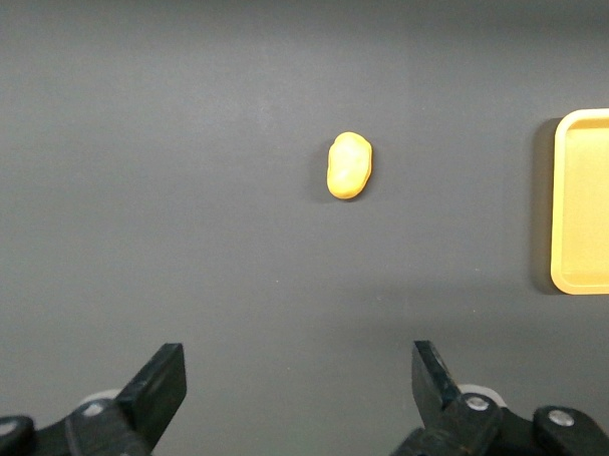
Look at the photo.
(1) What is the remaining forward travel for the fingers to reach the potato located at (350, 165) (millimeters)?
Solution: about 380 mm
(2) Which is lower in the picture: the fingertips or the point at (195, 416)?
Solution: the point at (195, 416)
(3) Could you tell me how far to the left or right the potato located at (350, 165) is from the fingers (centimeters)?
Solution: 4.6 cm right
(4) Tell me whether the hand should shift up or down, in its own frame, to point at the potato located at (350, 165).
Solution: up
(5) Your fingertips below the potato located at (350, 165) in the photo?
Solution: yes
